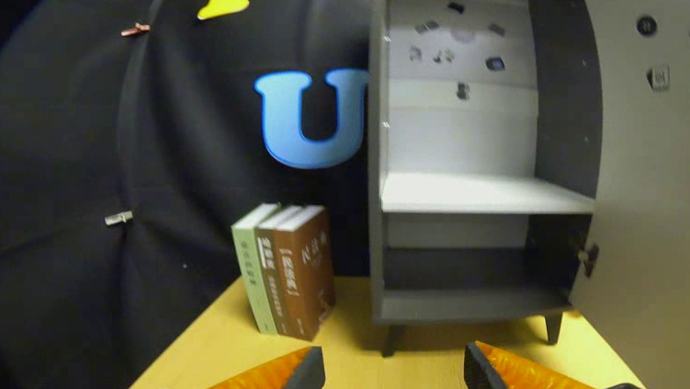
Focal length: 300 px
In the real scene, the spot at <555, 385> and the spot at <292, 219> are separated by 510 millimetres, point to point.
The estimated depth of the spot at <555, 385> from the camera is 71 millimetres.
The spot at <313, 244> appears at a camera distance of 570 millimetres.
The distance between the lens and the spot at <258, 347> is 505 millimetres.
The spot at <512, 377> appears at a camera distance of 87 millimetres.
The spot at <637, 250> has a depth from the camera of 224 millimetres.
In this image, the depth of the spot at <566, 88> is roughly 434 millimetres.
